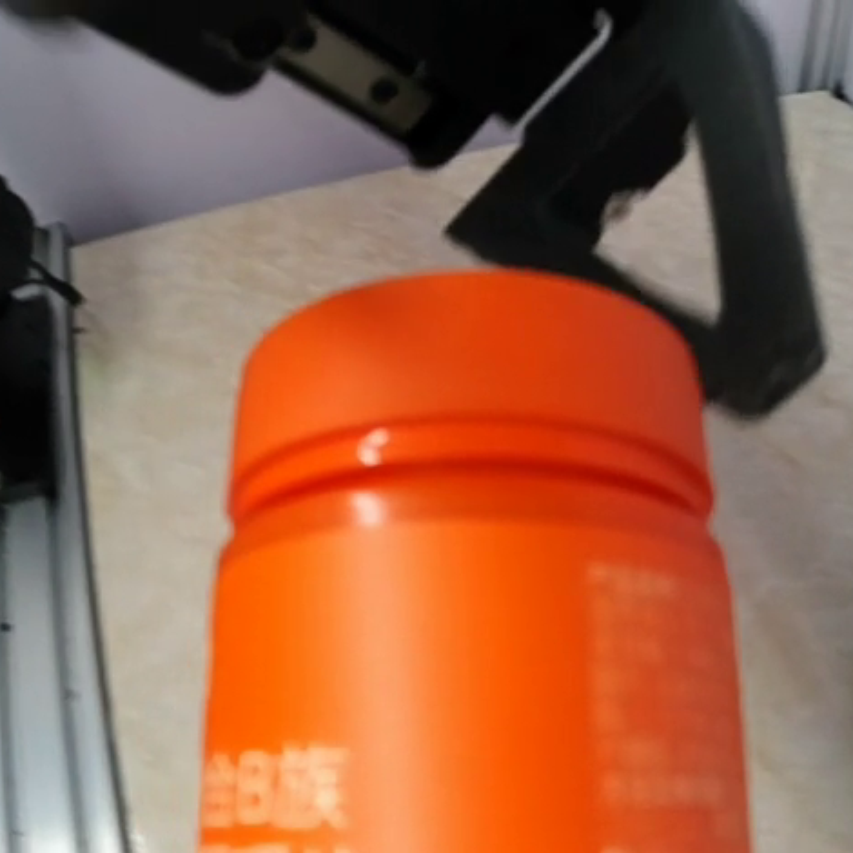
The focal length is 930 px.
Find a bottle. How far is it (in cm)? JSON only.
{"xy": [472, 666], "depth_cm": 6.3}
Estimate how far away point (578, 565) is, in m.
0.067
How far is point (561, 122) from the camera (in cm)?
16.7
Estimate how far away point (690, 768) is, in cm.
6.5
